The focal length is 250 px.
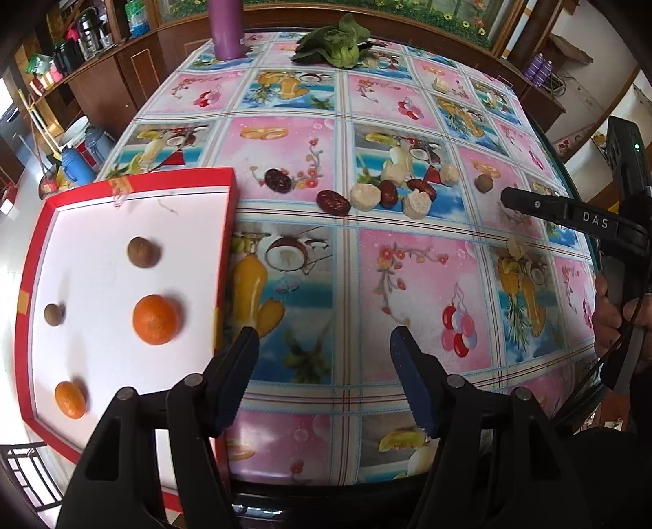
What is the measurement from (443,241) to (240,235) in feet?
0.605

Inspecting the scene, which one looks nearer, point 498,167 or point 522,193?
point 522,193

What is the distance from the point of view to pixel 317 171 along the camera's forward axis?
23.3cm

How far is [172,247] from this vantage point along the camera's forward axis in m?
0.177

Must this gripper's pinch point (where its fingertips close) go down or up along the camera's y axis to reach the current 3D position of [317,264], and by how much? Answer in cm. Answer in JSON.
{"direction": "up", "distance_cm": 3.8}

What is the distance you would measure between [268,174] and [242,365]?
0.170m

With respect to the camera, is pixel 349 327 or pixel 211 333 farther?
pixel 349 327

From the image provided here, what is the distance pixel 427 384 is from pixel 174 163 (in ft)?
0.956

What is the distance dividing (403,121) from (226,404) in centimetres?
34.9

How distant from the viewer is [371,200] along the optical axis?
21.1 centimetres

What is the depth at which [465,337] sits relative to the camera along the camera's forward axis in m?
0.185

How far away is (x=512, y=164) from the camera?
290 millimetres

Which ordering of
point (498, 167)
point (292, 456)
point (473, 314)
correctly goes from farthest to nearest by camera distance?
point (498, 167)
point (473, 314)
point (292, 456)

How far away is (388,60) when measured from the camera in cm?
35.8

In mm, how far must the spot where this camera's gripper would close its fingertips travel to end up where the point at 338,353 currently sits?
51

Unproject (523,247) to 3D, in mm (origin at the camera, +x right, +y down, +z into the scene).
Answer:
(222, -23, 212)

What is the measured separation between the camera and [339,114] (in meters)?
0.270

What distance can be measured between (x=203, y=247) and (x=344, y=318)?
12.2 cm

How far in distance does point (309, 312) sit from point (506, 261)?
21.9 cm

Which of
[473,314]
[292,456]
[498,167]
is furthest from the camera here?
[498,167]

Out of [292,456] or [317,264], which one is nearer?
[292,456]

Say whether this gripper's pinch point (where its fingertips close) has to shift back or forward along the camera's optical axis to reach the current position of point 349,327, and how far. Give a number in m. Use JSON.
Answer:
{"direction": "forward", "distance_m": 0.050}

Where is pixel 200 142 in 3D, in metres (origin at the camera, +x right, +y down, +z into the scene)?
(-0.141, -0.144, 0.236)

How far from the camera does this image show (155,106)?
247mm

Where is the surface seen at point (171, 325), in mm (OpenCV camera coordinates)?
(-98, 37, 137)

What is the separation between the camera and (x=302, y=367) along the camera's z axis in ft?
0.543

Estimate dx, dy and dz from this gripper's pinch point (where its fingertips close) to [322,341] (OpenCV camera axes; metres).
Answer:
(-0.001, 0.018, 0.044)
